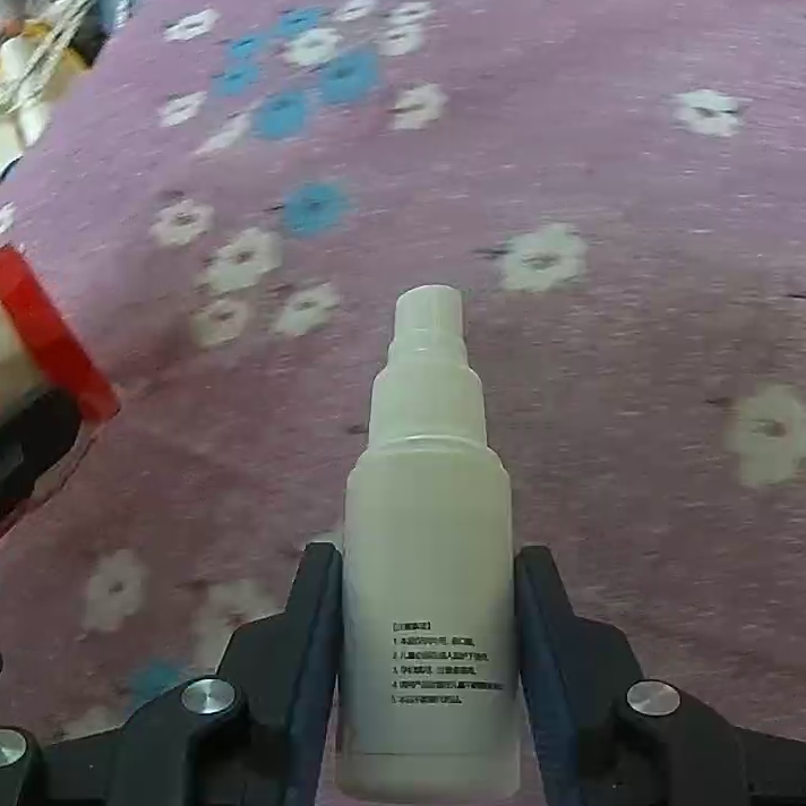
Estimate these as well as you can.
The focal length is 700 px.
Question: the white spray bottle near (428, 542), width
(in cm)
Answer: 2.9 cm or so.

